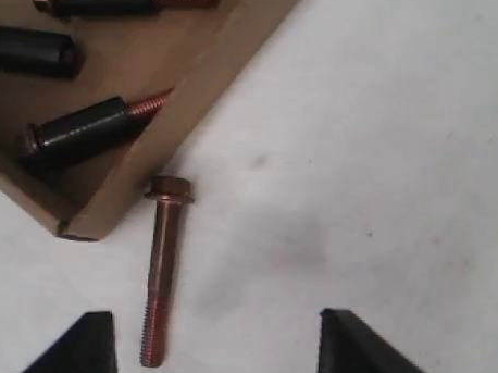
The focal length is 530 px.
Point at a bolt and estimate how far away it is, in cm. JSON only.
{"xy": [161, 277], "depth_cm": 21.5}
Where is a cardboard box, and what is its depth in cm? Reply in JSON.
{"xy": [134, 172], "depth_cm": 20.0}
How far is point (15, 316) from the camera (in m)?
0.22
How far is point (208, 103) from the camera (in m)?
0.22
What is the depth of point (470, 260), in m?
0.21
